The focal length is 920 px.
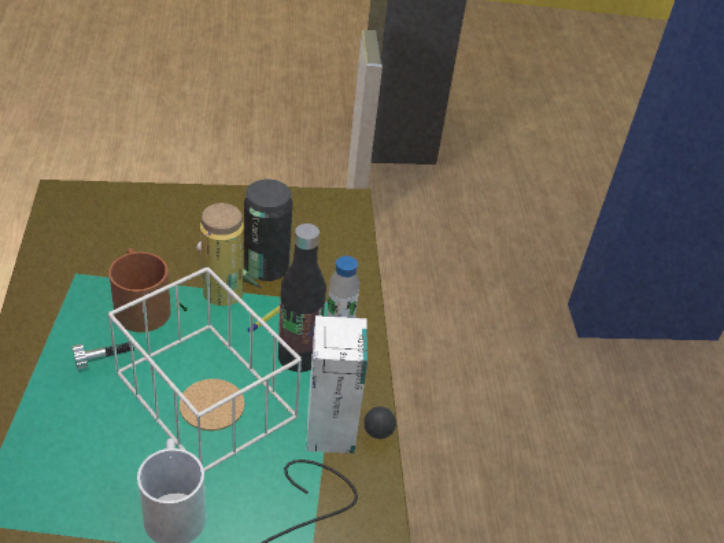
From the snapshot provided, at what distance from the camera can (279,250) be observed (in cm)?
136.9

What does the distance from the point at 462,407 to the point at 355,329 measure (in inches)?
51.95

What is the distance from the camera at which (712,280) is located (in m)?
2.466

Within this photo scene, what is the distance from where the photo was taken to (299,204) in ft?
5.108

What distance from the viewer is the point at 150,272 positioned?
1334mm

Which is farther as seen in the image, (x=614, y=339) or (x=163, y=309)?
(x=614, y=339)

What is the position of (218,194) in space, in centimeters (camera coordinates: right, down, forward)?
(-24.3, -13.1, 155.9)

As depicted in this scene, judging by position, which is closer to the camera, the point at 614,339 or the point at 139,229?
the point at 139,229

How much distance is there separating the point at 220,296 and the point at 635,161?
127.6 centimetres

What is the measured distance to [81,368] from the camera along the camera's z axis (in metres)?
1.223

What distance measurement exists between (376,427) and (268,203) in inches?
14.14

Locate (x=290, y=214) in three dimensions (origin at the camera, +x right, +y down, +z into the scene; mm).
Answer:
(-105, -83, 1344)

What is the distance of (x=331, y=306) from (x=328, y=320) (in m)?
0.208

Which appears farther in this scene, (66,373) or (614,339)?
(614,339)

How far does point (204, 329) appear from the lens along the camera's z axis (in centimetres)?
131.8

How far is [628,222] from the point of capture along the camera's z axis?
2311mm

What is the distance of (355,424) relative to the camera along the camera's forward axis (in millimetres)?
1145

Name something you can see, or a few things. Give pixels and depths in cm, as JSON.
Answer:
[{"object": "mug", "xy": [172, 483], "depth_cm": 109.6}, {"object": "bolt", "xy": [96, 354], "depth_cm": 123.7}, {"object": "coaster", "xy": [207, 396], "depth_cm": 122.7}, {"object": "bottle", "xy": [302, 299], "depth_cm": 118.7}]
